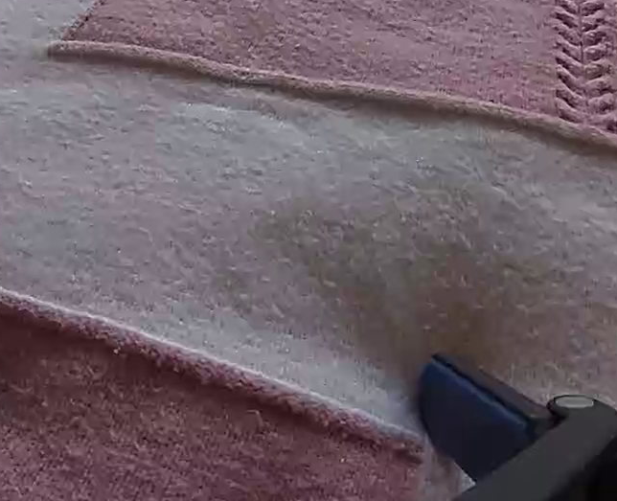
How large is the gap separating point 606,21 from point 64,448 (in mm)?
233

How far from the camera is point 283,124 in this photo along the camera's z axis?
198 millimetres

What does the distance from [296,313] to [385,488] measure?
0.140 feet

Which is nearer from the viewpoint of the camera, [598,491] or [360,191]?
[598,491]

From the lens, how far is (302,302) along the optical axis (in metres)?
0.155

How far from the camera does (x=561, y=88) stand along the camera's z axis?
0.707 ft

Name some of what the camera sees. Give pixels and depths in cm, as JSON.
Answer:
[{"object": "sweater", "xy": [313, 149], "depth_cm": 19.1}]

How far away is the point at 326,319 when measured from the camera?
0.153 metres

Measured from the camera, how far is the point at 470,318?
0.156 m

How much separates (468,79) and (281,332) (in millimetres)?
111

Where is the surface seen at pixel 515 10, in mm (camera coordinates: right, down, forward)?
(80, -88, 250)

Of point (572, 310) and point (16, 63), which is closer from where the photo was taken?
point (572, 310)

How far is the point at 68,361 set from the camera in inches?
5.44

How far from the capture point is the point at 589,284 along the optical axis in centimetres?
16.5

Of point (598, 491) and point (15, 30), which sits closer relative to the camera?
point (598, 491)

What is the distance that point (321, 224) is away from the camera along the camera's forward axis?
0.171 m

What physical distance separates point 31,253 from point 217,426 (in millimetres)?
61

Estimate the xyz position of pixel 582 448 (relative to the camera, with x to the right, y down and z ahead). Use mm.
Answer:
(34, 25, 82)
